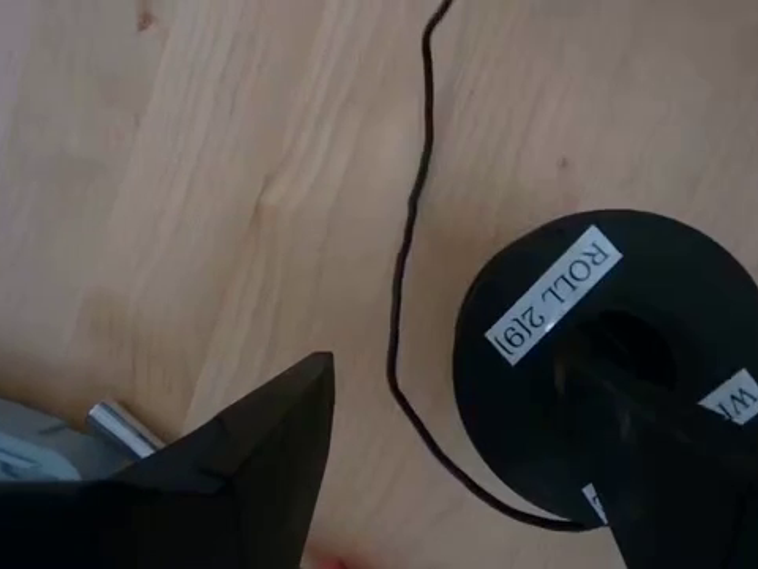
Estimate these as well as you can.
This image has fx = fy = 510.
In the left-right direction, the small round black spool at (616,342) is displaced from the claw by 3.4 centimetres to the right.
